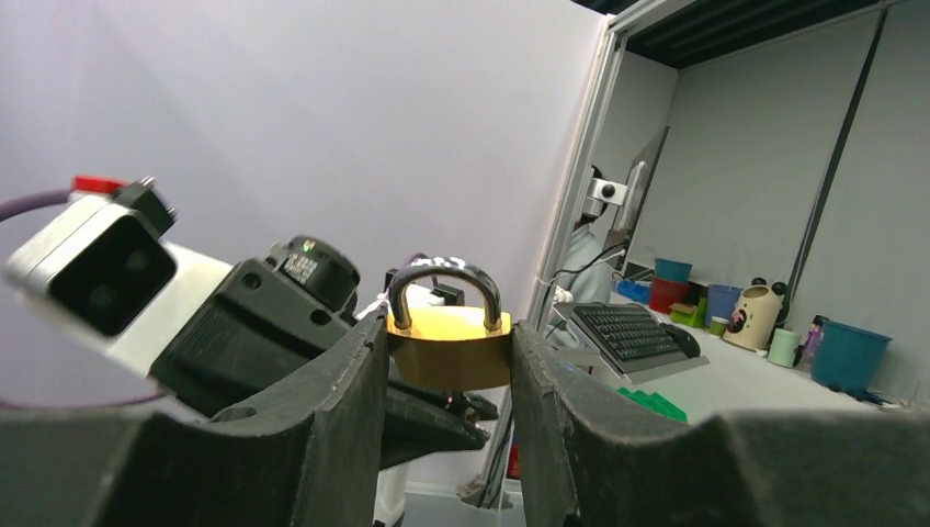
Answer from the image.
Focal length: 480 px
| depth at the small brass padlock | 5.1 inches |
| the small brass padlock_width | 1.4 inches |
